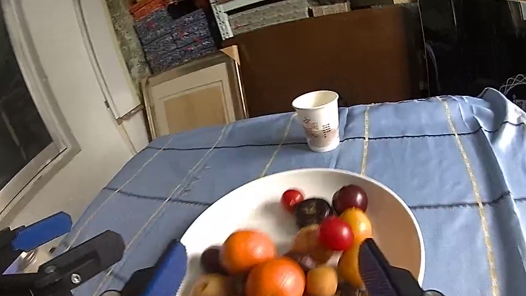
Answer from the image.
breadth of the white paper cup:
6.2 centimeters.
less depth (the white bowl vs the white paper cup):
The white bowl.
spatial distance the white bowl near (x=405, y=224) to the white paper cup near (x=319, y=126):
22.1 centimeters.
